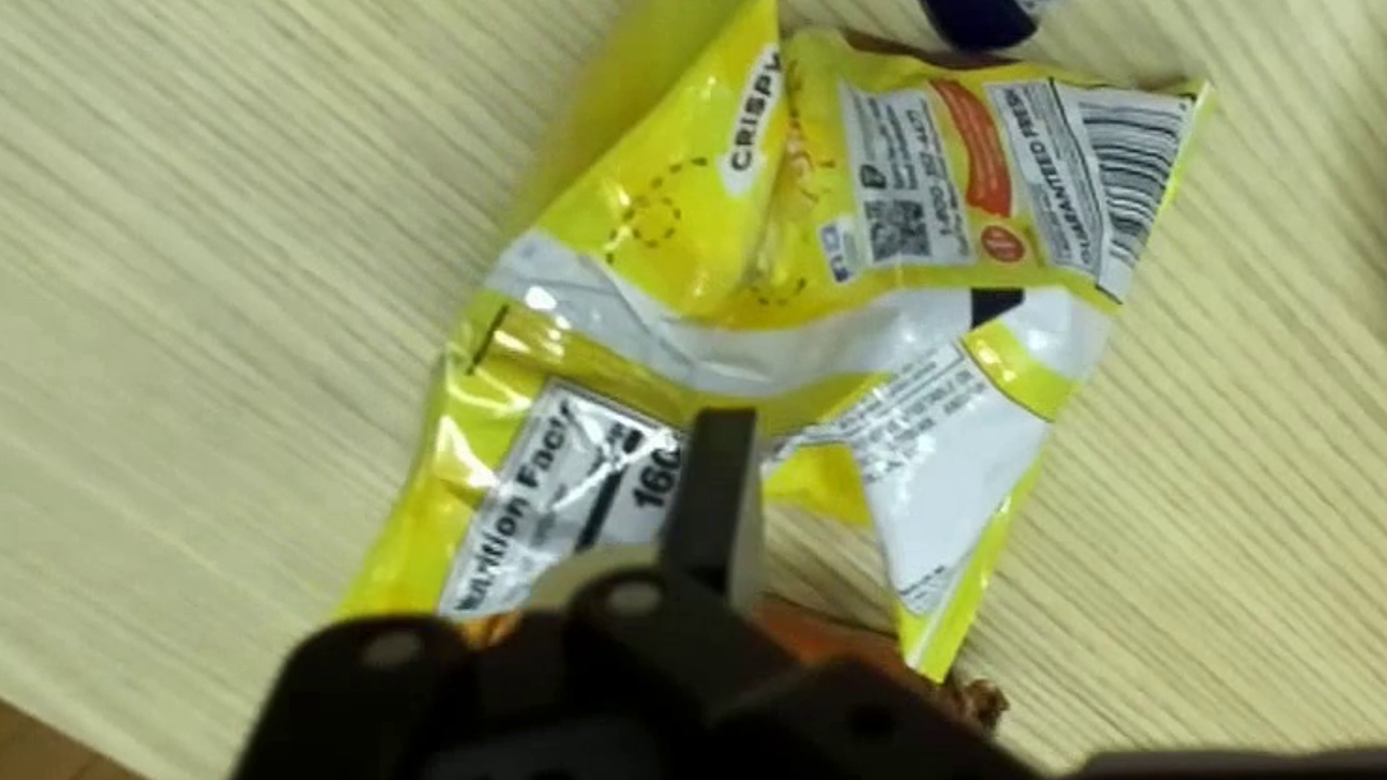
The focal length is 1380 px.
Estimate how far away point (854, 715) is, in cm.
9.3
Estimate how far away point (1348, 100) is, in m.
0.290
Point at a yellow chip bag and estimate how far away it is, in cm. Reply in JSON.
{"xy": [831, 228], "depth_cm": 23.7}
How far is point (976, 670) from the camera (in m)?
0.331
